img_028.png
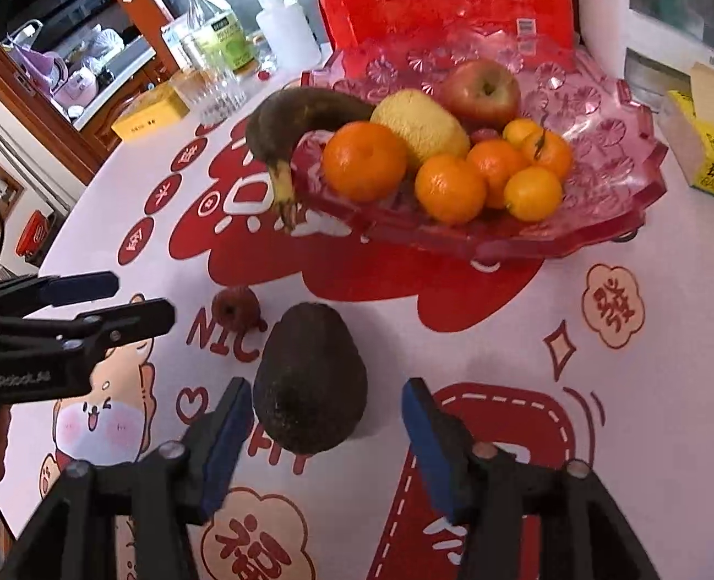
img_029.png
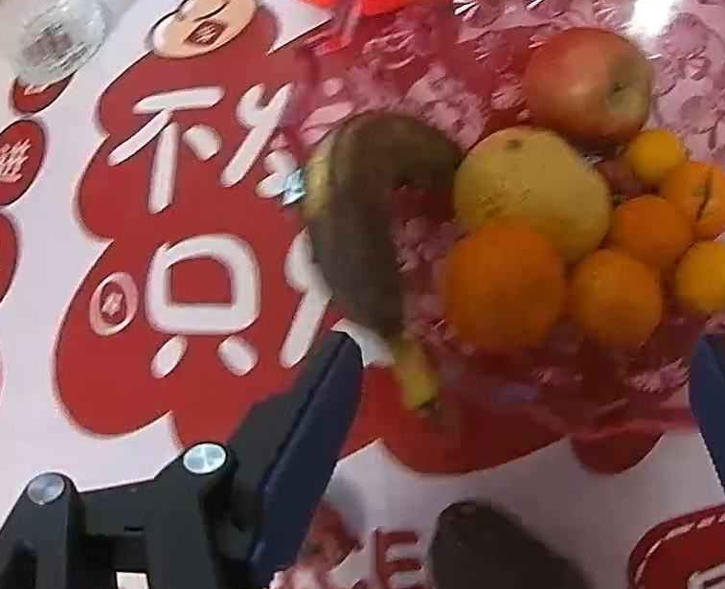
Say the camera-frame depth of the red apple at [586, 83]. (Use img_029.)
24.7 cm
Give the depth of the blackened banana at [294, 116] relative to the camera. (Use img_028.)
17.6 cm
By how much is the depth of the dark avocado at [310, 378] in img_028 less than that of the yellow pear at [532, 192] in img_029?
7.0 cm
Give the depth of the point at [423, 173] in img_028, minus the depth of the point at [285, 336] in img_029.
-9.7 cm
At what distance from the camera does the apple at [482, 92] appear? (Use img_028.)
20.5 cm
